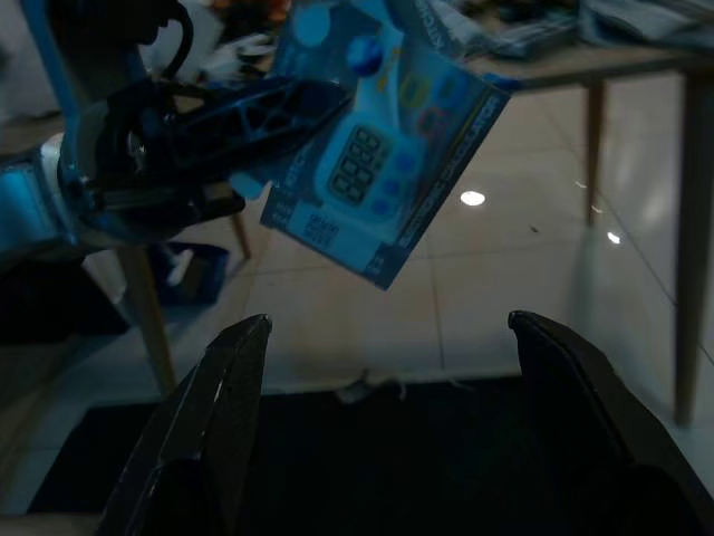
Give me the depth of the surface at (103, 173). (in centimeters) 19.7
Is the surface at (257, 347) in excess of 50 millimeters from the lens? yes
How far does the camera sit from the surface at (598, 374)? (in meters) 0.077
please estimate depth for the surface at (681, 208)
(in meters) 0.695
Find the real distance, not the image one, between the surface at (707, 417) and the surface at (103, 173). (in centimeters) 103.1
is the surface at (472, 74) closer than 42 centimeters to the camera yes
